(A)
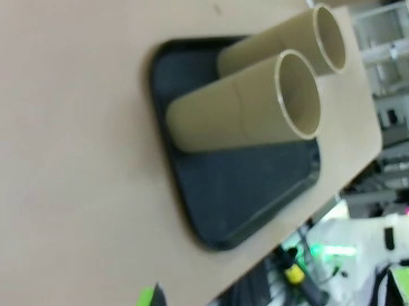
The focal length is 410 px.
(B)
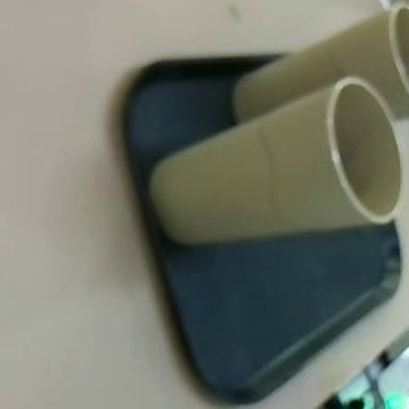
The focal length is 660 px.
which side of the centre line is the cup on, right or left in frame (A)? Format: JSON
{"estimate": "right"}
